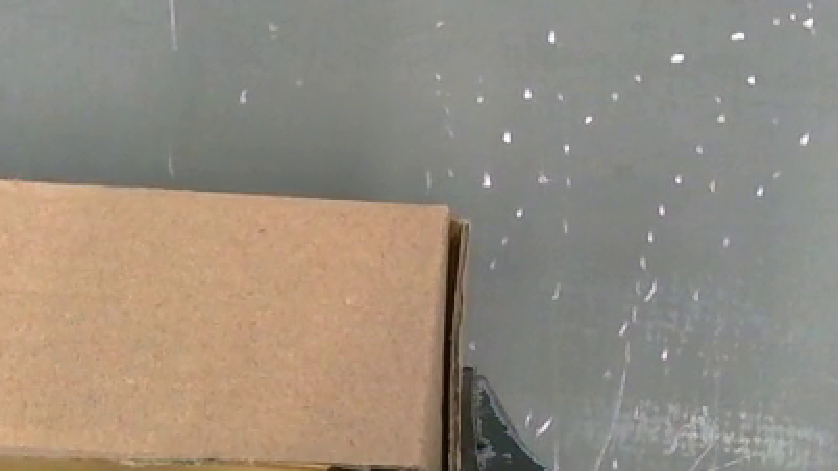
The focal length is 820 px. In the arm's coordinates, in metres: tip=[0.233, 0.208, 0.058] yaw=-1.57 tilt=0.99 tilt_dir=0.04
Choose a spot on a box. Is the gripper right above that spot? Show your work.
Box: at (44, 363)
Spot straight below the gripper: (463, 389)
Error right in the image ≈ -0.046 m
Error up in the image ≈ 0.004 m
Image right, in the arm's axes = (cos(yaw), sin(yaw)) = (cos(-1.57), sin(-1.57)) = (0.001, -1.000)
Image up, in the arm's axes = (-sin(yaw), cos(yaw)) = (1.000, 0.001)
Move = error right × image right + error up × image up = -0.046 × (0.001, -1.000) + 0.004 × (1.000, 0.001) = (0.004, 0.046) m
Target = tip + move = (0.233, 0.208) + (0.004, 0.046) = (0.237, 0.254) m
Distance to move = √(0.004² + 0.046²) = 0.046 m
Lined up (within 0.02 m)? 0.046 ≥ 0.02, so no
